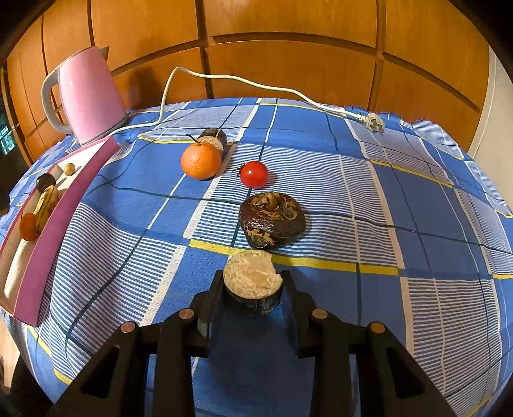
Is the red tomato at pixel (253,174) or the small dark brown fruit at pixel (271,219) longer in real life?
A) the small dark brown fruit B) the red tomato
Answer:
A) the small dark brown fruit
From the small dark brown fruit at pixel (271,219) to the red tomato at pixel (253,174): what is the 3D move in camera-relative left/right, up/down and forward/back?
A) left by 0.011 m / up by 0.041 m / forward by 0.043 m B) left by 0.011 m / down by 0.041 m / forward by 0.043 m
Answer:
A) left by 0.011 m / up by 0.041 m / forward by 0.043 m
